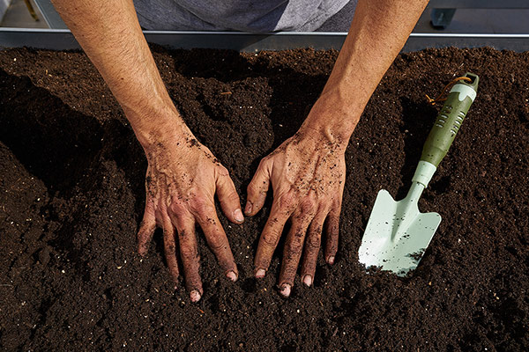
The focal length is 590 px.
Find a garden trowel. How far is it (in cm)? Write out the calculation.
Position in the image: (404, 216)
Edges: (381, 267), (471, 73)
Apparent size = √((471 - 381)² + (267 - 73)²) = 214 px
True size ≈ 25.0 cm
Depth = focal length × true size / apparent size = 590 × 25.0 / 214 = 68.9 cm
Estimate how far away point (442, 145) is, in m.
0.691
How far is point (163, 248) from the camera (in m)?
0.664
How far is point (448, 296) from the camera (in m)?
0.644
